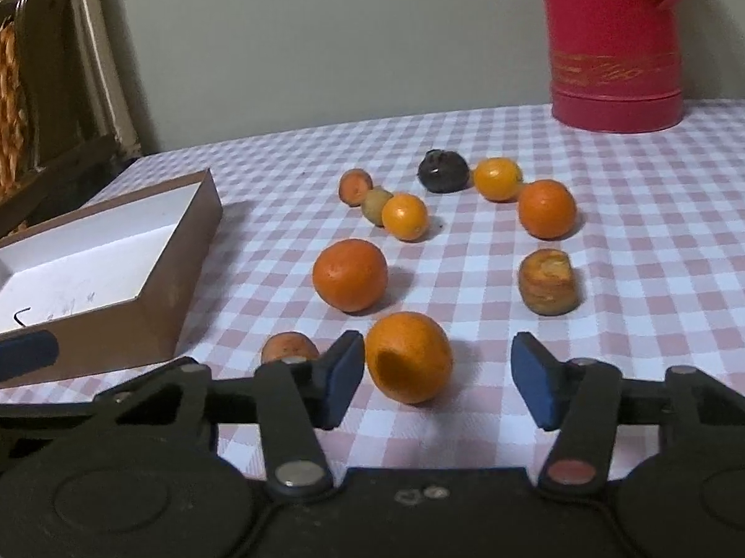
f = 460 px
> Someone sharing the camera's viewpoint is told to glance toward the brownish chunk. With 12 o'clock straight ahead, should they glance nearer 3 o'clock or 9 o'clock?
3 o'clock.
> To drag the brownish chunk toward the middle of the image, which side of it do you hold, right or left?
Left.
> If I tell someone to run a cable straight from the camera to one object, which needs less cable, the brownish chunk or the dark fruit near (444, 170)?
The brownish chunk.
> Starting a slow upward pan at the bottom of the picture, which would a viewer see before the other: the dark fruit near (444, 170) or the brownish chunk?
The brownish chunk.
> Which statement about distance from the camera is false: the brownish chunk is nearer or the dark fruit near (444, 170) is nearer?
The dark fruit is nearer.
